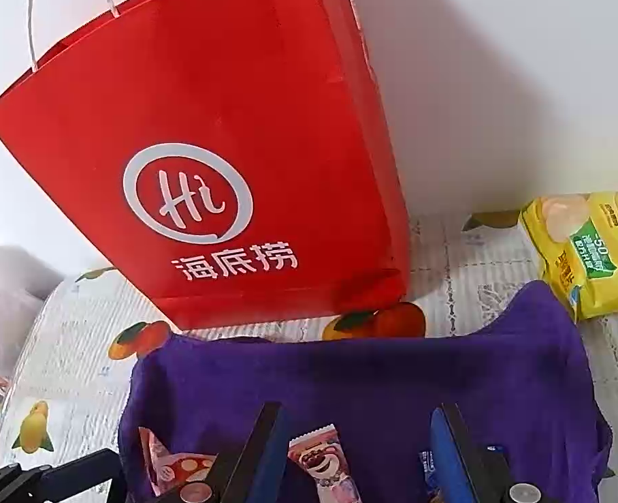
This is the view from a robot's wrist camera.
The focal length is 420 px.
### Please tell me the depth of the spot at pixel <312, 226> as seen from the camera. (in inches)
about 10.2 in

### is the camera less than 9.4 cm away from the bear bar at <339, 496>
no

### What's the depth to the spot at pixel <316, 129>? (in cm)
about 20.6 cm

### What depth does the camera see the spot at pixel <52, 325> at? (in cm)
about 47.9 cm

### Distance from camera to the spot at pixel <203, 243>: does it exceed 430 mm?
no

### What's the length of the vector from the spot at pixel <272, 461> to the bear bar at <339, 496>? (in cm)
about 15.2 cm

